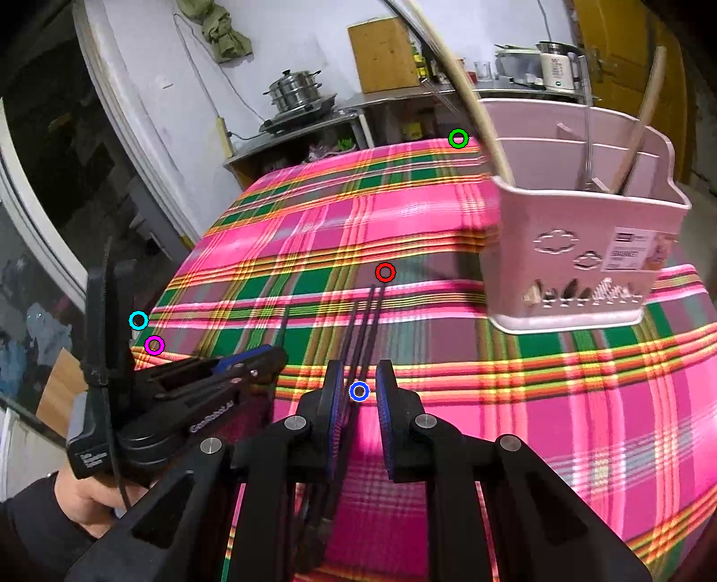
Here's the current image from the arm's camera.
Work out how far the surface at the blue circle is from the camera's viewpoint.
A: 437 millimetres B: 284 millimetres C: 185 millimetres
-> C
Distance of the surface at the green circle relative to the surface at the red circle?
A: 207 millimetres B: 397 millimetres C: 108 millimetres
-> B
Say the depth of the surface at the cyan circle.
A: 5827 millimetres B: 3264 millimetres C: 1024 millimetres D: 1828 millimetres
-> D
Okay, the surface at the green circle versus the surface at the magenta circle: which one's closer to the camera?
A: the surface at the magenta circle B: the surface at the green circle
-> A
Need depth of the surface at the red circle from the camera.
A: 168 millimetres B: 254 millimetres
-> B
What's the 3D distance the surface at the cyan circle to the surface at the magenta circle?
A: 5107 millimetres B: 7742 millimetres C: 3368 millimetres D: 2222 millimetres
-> D
